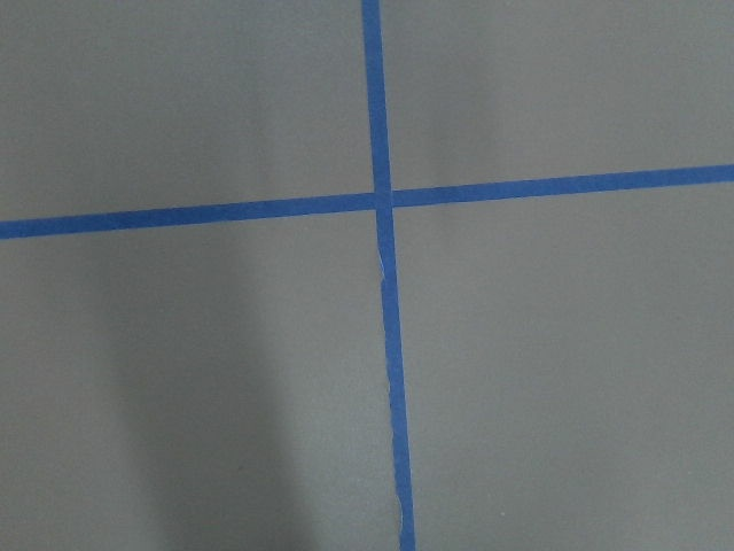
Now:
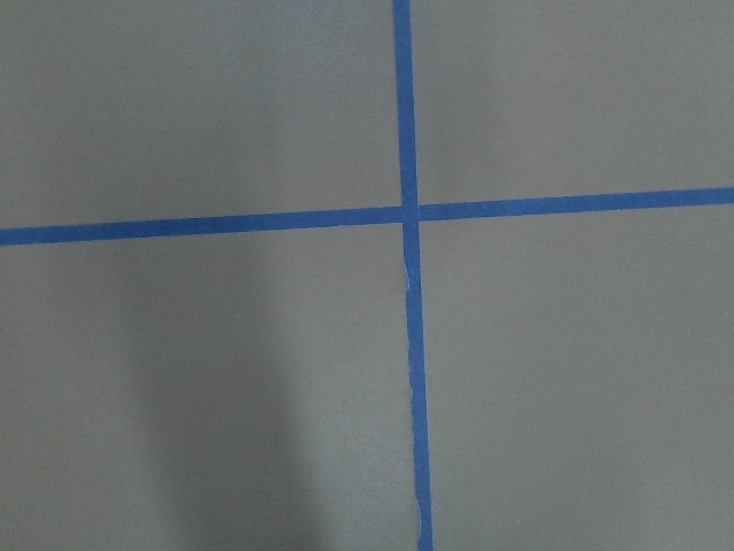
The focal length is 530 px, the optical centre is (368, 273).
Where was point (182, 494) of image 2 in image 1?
[157, 493]
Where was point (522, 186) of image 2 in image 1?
[499, 170]
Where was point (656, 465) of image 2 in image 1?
[643, 455]
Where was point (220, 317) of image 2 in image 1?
[190, 311]
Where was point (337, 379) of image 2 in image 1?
[313, 372]
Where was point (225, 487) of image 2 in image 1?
[200, 485]
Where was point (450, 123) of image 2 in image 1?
[422, 105]
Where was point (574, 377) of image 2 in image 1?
[556, 366]
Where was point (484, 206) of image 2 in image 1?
[460, 191]
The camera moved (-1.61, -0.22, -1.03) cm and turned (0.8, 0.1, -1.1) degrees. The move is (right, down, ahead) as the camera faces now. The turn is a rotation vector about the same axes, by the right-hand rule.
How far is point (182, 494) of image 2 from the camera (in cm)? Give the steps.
Match in image 1: (157, 493)
Lens distortion: small
Without the rotation = (157, 493) rotated by (-0.8, -0.1, 1.1) degrees = (150, 498)
Disparity in x = 150 − 182 = -32 px
Pixels from centre = 150 − 368 = -218 px
Depth = (focal length × move right − pixels from centre × move ahead) ÷ disparity = (530 × (-1.61) − (-218) × (-1.03)) ÷ (-32) = (-853.3 − 224.54) ÷ (-32) = -1077.84 ÷ (-32) = 33.7 cm
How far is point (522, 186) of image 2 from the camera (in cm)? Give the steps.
Match in image 1: (499, 170)
Lens distortion: small
Without the rotation = (499, 170) rotated by (-0.8, -0.1, 1.1) degrees = (500, 180)
Disparity in x = 500 − 522 = -22 px
Pixels from centre = 500 − 368 = 132 px
Depth = (focal length × move right − pixels from centre × move ahead) ÷ disparity = (530 × (-1.61) − 132 × (-1.03)) ÷ (-22) = (-853.3 − (-135.96)) ÷ (-22) = -717.34 ÷ (-22) = 32.6 cm
